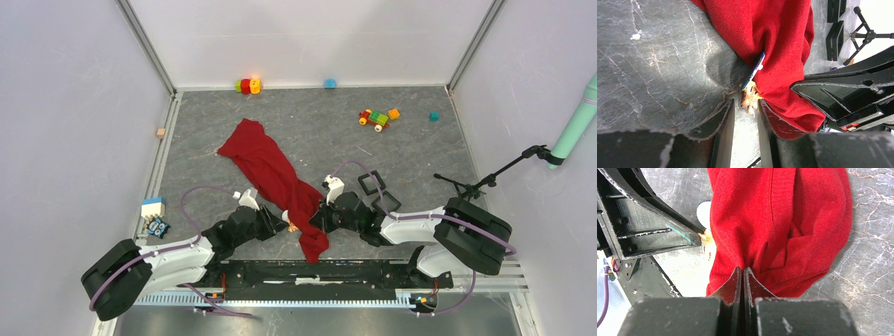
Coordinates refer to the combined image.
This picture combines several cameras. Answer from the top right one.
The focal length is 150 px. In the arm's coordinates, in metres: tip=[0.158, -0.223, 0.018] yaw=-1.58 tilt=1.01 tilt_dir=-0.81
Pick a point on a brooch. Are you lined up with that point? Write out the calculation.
Brooch: pixel (751, 96)
Where the gripper would land if lowered straight down: (736, 100)
Error right in the image: about 0.014 m
Error up in the image: about 0.002 m
Image right, in the arm's axes = (cos(yaw), sin(yaw)) = (cos(-1.58), sin(-1.58)) = (-0.009, -1.000)
Image up, in the arm's axes = (-sin(yaw), cos(yaw)) = (1.000, -0.009)
Move = error right * image right + error up * image up = 0.014 * (-0.009, -1.000) + 0.002 * (1.000, -0.009) = (0.002, -0.014) m
Goal = tip + move = (0.158, -0.223) + (0.002, -0.014) = (0.160, -0.237) m
Distance to move = sqrt(0.002^2 + (-0.014)^2) = 0.014 m
Lined up (within 0.02 m)? 0.014 < 0.02, so yes
